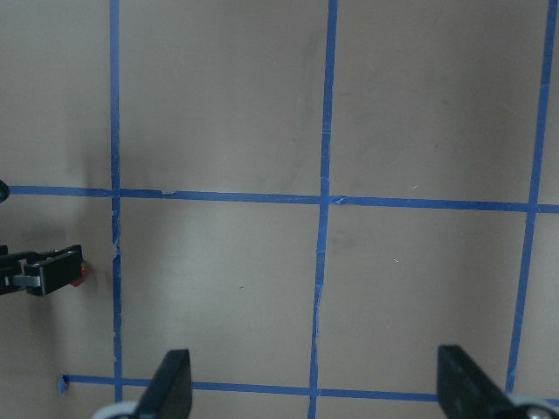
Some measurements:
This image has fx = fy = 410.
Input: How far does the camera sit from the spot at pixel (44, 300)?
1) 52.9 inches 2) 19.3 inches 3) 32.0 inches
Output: 2) 19.3 inches
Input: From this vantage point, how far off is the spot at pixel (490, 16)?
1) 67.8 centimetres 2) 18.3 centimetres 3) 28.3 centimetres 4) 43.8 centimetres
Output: 4) 43.8 centimetres
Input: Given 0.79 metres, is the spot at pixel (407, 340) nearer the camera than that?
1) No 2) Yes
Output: 2) Yes
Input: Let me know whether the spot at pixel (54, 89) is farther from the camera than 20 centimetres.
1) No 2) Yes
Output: 2) Yes
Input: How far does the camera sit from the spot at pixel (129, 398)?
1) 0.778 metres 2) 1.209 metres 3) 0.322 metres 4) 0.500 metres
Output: 4) 0.500 metres
